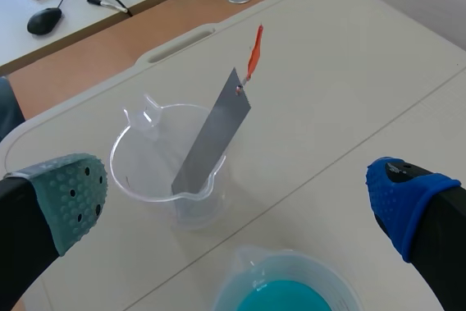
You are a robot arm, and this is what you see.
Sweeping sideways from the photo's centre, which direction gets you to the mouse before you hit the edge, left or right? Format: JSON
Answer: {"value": "left"}
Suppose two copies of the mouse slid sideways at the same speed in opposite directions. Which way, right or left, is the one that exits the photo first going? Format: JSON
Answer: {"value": "left"}
